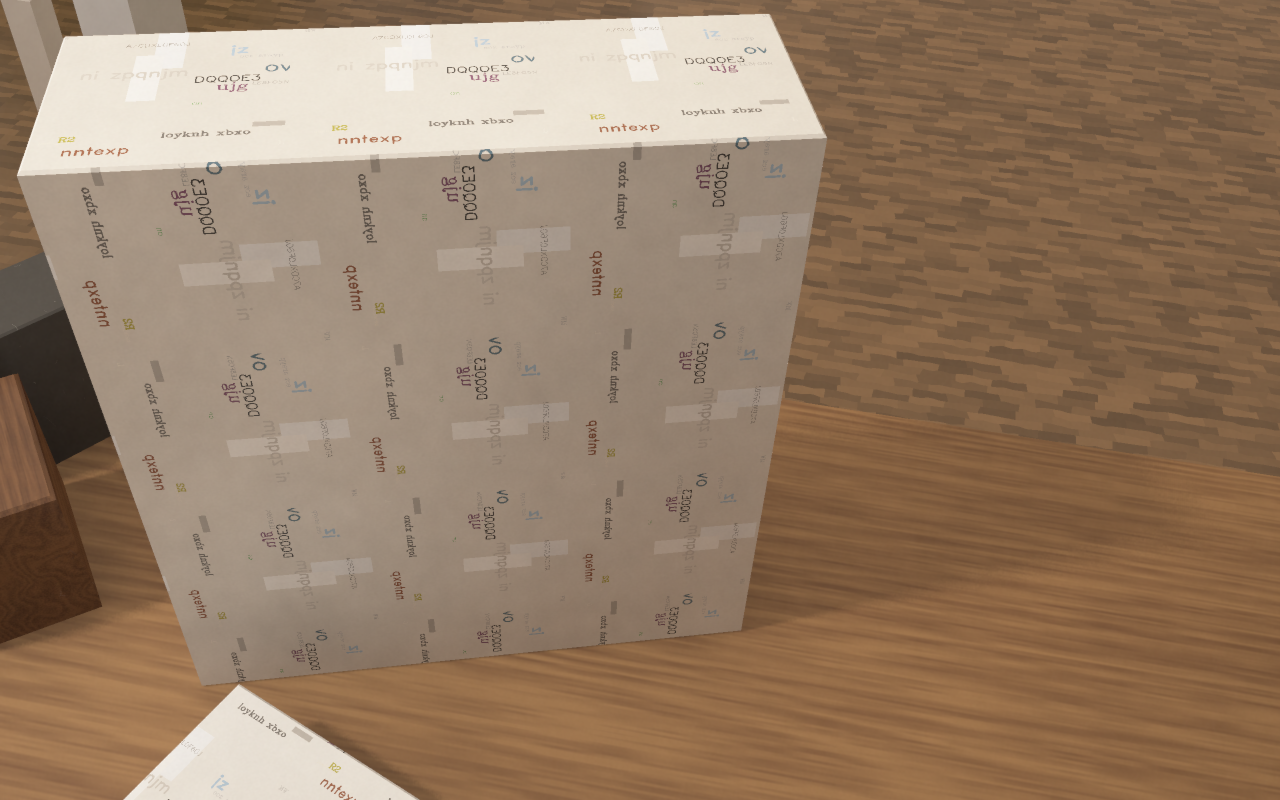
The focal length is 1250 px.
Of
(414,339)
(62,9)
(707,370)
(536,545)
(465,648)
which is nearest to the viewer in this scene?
(414,339)

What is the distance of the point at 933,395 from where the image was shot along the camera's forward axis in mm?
1843

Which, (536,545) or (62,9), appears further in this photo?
(62,9)

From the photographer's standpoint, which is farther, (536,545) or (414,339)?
(536,545)

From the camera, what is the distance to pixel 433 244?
30.5 centimetres

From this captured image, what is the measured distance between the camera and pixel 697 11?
2647 mm

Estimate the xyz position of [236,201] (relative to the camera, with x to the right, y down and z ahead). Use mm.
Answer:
(-93, -46, 288)

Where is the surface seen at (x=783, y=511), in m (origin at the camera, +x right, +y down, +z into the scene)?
(0.055, 0.043, 0.484)

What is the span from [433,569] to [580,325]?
0.108m

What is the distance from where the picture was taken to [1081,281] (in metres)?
2.052

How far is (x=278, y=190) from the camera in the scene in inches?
11.33

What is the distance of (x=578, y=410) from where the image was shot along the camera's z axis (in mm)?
353

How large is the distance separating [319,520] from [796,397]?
1494mm

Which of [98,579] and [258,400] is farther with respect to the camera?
[98,579]

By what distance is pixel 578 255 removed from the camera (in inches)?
12.37

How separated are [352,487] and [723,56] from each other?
0.159 meters

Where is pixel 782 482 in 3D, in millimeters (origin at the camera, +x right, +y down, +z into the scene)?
(56, 33, 495)

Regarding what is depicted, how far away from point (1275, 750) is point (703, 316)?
10.03 inches

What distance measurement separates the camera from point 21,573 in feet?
1.344

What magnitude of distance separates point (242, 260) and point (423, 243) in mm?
43

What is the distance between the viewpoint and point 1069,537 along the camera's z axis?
1.580ft

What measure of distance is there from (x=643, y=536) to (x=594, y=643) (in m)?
0.058

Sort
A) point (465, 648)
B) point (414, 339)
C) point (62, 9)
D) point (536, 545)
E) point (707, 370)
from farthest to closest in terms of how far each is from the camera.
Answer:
point (62, 9), point (465, 648), point (536, 545), point (707, 370), point (414, 339)
